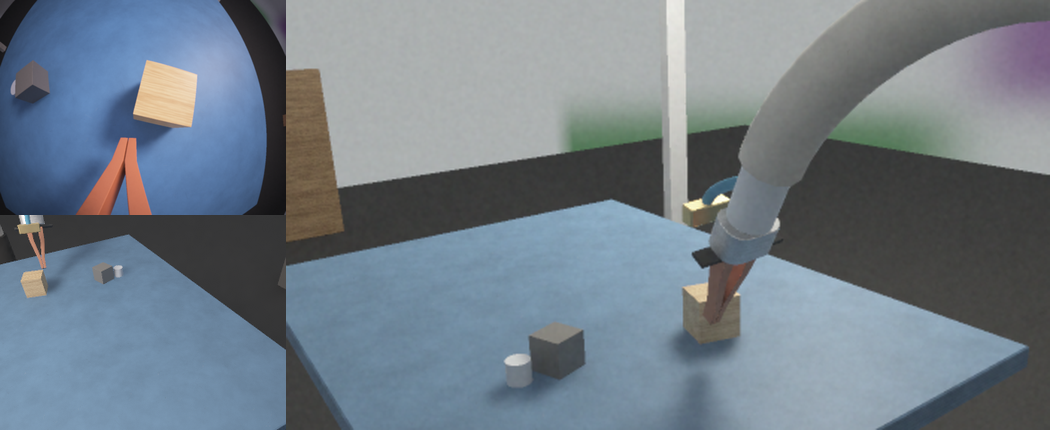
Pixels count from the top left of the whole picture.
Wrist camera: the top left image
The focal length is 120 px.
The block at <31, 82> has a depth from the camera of 0.12 meters.
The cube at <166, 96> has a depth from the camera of 0.11 meters.
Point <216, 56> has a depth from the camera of 0.20 meters.
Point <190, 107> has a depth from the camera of 0.11 meters.
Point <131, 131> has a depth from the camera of 0.16 meters.
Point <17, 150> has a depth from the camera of 0.14 meters.
